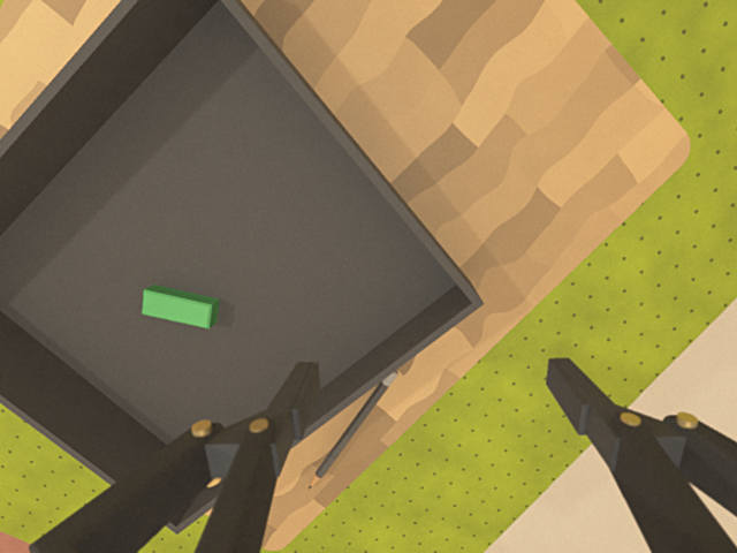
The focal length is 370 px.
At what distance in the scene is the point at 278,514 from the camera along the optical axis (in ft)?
1.23

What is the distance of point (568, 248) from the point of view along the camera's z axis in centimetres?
27.8

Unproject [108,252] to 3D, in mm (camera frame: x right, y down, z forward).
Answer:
(-195, -18, 308)

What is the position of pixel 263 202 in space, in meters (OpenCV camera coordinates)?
(-0.075, -0.055, 0.286)

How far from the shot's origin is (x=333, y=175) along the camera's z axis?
10.87 inches

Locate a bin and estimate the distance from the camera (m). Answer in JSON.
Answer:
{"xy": [188, 210], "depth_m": 0.293}

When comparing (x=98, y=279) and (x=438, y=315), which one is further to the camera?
(x=98, y=279)

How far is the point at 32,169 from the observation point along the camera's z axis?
27.1 cm

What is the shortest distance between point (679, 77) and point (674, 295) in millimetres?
164

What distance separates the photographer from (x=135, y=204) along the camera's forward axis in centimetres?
29.5

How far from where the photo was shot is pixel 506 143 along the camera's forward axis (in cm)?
26.2

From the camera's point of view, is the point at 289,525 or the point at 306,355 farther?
the point at 289,525

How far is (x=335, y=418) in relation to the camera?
33.9 centimetres

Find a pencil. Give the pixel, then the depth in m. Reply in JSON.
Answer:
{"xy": [354, 426], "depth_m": 0.330}

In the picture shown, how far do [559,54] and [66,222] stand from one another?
37.5 cm

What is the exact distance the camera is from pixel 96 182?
29.3 centimetres

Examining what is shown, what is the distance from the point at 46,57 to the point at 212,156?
12.0 centimetres

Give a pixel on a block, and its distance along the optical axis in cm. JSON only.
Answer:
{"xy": [180, 305], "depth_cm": 29.8}

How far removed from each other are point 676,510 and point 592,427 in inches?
1.39
